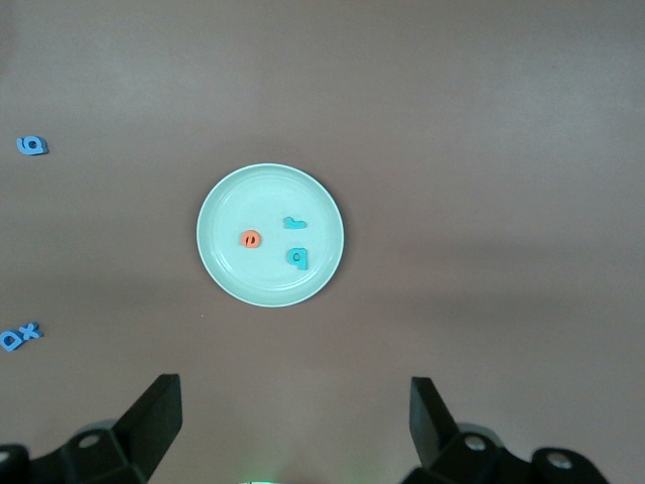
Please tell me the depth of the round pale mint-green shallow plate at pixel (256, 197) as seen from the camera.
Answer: approx. 21.0 in
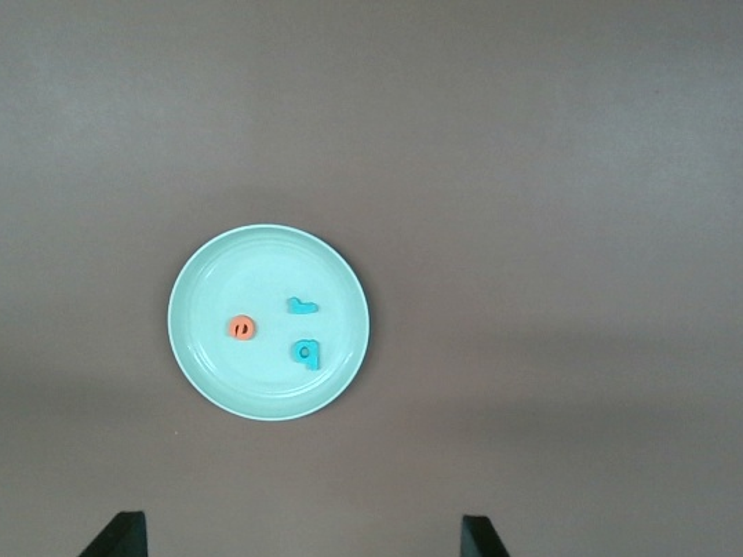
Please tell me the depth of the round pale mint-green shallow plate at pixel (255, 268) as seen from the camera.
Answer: approx. 21.0 in
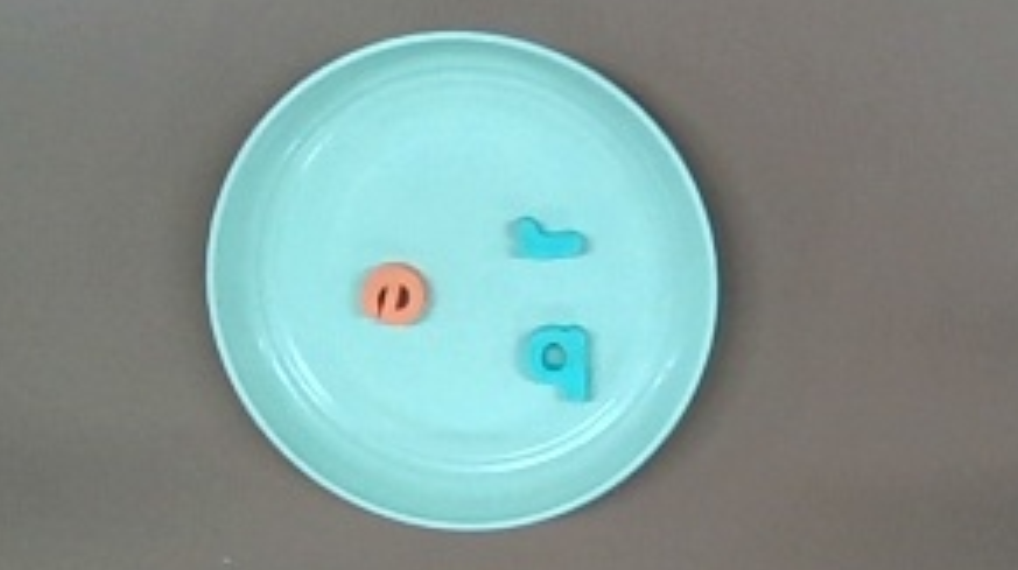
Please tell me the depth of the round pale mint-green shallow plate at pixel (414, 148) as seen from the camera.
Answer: approx. 21.0 in
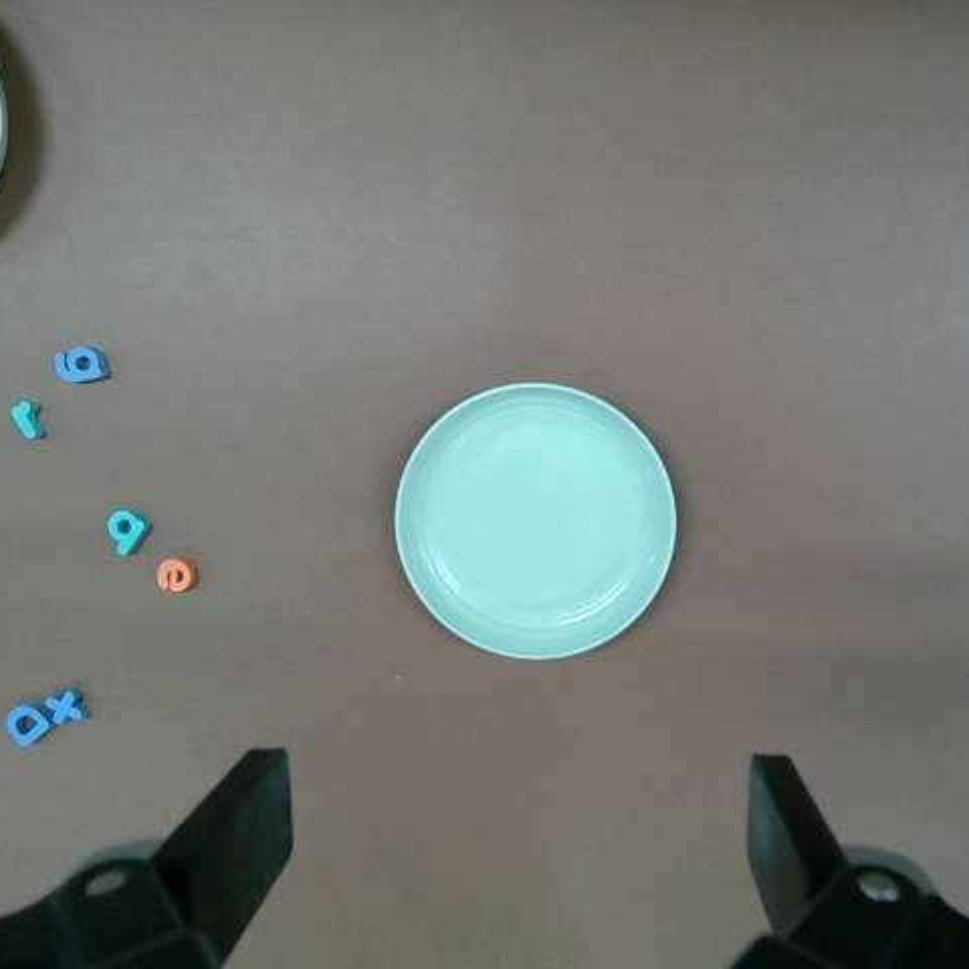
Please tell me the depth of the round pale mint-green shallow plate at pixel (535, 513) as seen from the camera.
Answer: approx. 22.5 in
